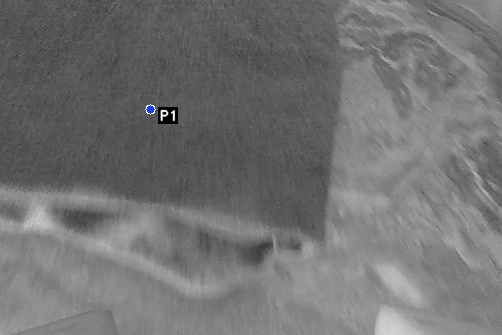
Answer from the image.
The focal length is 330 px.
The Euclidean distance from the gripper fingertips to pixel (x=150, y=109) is 0.089 m.
